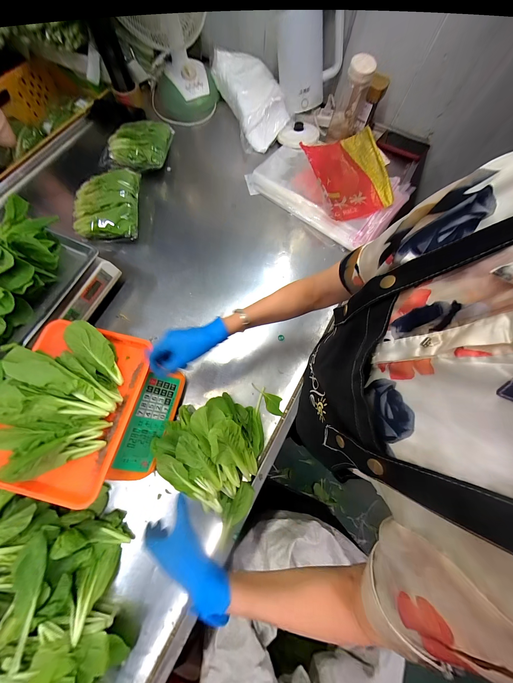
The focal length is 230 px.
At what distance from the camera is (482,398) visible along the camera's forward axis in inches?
6.15

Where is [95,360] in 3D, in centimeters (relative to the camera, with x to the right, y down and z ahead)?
(-31.1, 3.7, 43.4)

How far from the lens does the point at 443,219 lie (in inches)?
8.15

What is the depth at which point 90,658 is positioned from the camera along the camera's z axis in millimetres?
375

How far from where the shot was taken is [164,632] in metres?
0.424

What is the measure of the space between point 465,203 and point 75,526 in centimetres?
76.1

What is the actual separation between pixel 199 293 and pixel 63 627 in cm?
69.8

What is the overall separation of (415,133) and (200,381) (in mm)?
1121

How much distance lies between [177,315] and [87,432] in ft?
1.083

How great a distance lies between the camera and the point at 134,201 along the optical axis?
67.9cm

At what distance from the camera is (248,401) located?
556 millimetres

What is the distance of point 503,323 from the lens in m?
0.156

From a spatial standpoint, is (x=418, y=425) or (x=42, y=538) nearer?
(x=418, y=425)

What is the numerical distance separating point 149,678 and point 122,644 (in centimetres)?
7.2

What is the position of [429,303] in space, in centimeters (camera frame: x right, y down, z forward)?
(15.8, -3.5, 20.6)

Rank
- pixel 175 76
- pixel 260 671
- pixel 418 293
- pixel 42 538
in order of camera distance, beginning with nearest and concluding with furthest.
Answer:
pixel 418 293
pixel 42 538
pixel 260 671
pixel 175 76

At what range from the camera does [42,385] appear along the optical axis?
0.373 metres

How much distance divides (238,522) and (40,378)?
445 mm

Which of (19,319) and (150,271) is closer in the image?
(19,319)

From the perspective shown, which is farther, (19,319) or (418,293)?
(19,319)

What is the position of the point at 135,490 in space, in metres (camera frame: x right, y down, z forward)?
(-0.263, 0.327, 0.492)

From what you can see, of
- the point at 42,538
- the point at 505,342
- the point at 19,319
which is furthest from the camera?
the point at 19,319

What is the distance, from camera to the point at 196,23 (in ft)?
2.370
